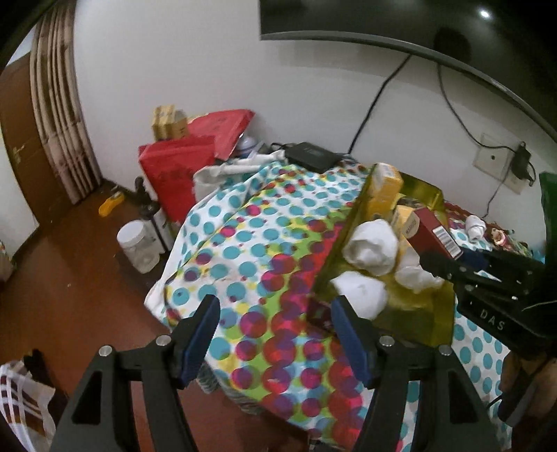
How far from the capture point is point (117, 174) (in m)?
1.413

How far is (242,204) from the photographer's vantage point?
1.235ft

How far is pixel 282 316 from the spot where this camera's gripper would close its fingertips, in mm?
102

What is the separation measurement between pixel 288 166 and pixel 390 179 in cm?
23.3

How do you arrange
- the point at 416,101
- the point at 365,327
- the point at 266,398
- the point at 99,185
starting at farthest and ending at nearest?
the point at 99,185
the point at 416,101
the point at 266,398
the point at 365,327

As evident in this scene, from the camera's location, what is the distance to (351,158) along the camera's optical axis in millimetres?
479

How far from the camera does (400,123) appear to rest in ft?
1.181

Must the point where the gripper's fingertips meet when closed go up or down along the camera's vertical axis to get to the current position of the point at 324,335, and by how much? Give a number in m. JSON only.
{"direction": "down", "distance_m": 0.063}

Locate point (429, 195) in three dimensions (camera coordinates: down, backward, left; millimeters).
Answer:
(-89, -342, -310)

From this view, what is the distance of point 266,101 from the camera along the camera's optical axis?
1.601ft

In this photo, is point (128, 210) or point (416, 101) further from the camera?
point (128, 210)

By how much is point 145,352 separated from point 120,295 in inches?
46.49

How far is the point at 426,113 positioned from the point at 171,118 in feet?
1.831

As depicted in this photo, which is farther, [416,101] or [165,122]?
[165,122]

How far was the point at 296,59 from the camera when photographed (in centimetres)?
37.2

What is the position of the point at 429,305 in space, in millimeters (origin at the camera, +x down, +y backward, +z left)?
(83, -212, -196)

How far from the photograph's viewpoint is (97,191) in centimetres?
171.3

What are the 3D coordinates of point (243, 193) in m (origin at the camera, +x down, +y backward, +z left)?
(-0.086, -0.382, 0.057)

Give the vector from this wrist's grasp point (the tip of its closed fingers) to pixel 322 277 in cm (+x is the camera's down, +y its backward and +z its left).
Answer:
(0.3, -8.5, -4.9)

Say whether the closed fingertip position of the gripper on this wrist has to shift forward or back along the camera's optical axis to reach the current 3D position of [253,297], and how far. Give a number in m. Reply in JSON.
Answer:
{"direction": "forward", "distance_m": 0.106}

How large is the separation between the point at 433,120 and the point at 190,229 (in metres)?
0.549

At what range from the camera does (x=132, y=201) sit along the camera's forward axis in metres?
1.492

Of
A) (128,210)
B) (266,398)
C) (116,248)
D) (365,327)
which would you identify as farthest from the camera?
(128,210)

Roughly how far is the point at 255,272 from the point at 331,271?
95 mm

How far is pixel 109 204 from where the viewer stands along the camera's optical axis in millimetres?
1371

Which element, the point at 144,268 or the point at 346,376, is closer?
the point at 346,376

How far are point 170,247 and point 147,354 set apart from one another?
450mm
